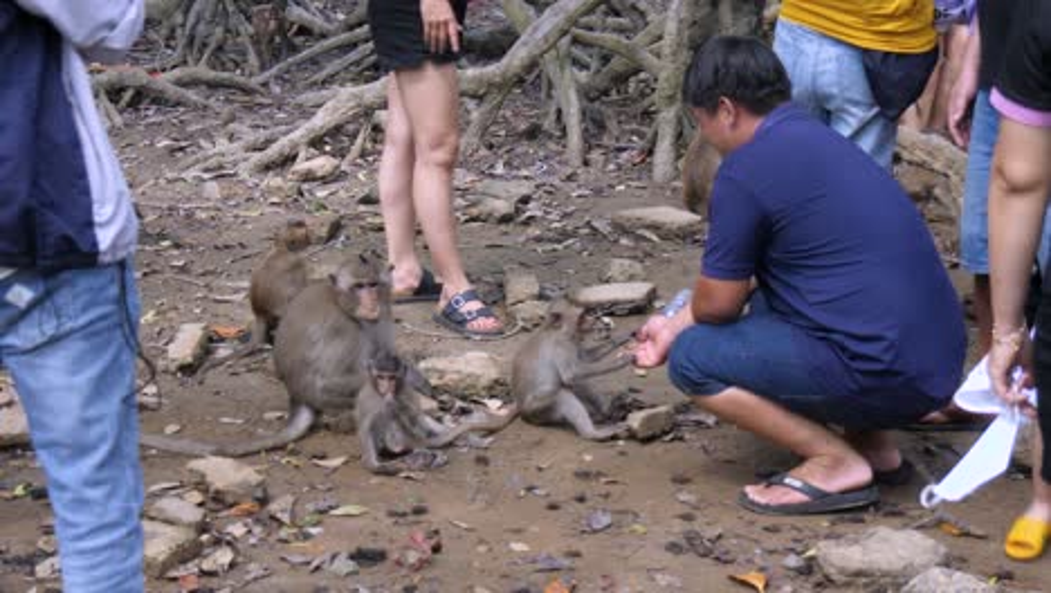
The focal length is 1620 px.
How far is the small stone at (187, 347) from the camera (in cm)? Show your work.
Edges: (186, 323), (186, 370)
Real size ≈ 18.2 cm
Size in pixels = 370 − 323 = 47 px
Distance from the camera = focal length × real size ÷ size in pixels = 1620 × 18.2 ÷ 47 = 627.3 cm
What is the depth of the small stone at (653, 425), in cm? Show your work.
Edges: (627, 429), (675, 417)
Real size ≈ 16.8 cm
Size in pixels = √((675 − 627)² + (429 − 417)²) = 49 px
Distance from the camera = focal length × real size ÷ size in pixels = 1620 × 16.8 ÷ 49 = 555.4 cm
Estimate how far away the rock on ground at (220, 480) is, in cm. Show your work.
Edges: (194, 475), (263, 475)
Real size ≈ 21.2 cm
Size in pixels = 263 − 194 = 69 px
Distance from the camera = focal length × real size ÷ size in pixels = 1620 × 21.2 ÷ 69 = 497.7 cm
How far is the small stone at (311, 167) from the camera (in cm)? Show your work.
Edges: (289, 173), (340, 164)
Real size ≈ 29.3 cm
Size in pixels = √((340 − 289)² + (173 − 164)²) = 52 px
Distance from the camera = focal length × real size ÷ size in pixels = 1620 × 29.3 ÷ 52 = 912.8 cm
